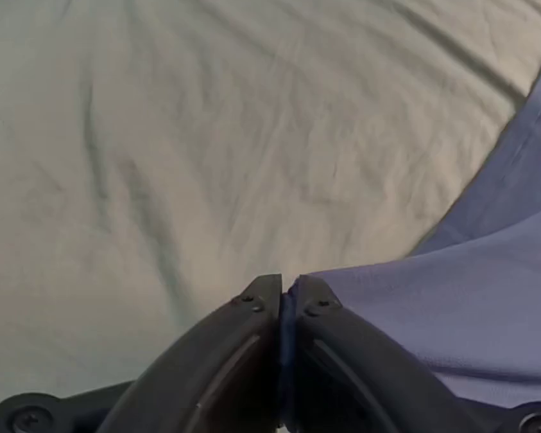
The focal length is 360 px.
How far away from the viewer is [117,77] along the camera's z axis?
12.74 inches

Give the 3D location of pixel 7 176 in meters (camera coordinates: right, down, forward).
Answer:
(-0.238, -0.021, 0.278)

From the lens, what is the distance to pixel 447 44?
0.31m

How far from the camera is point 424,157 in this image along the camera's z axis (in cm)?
25.1

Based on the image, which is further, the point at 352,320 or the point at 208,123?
the point at 208,123

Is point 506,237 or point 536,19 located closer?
point 506,237

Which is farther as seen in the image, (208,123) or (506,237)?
(208,123)

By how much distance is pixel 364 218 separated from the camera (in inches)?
9.26

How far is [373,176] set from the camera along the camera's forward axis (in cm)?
24.9

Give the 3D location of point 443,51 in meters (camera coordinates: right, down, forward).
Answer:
(0.171, -0.156, 0.305)

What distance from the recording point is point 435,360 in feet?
0.60

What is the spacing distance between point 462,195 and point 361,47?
0.18 metres

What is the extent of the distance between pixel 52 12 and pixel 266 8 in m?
0.33

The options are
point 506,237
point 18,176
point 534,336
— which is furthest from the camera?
point 18,176

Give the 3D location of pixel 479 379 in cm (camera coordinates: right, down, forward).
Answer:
(11.5, 10.2, 17.9)

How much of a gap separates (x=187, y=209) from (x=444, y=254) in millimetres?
171

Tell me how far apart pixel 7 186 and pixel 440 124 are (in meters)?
0.37

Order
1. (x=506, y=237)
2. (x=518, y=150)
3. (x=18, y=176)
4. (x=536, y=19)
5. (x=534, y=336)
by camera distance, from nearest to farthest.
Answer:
(x=534, y=336) → (x=506, y=237) → (x=518, y=150) → (x=18, y=176) → (x=536, y=19)

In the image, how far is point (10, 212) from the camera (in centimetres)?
25.9

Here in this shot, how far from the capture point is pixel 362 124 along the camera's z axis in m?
0.27

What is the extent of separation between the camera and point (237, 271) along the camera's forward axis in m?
0.23

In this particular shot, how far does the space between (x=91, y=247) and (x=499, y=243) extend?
27.4cm

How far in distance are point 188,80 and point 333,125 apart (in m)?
0.14
